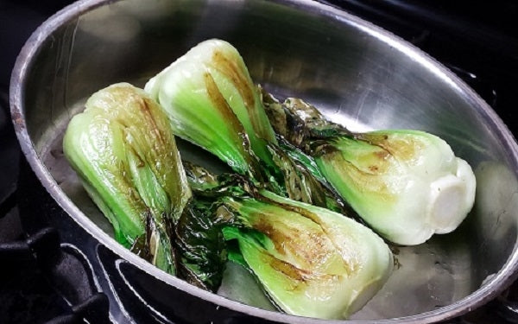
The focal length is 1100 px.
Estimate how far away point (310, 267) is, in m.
0.57
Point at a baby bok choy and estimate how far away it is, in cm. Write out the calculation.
Location: (384, 172)
Edges: (267, 111), (465, 215)
Span in the image = √((465 - 267)² + (215 - 111)²) = 224 px
True span ≈ 13.0 cm
Distance from the camera = focal length × true span / span in the image = 1100 × 13.0 / 224 = 63.8 cm
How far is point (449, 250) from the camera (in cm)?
65.5
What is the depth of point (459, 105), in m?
0.69
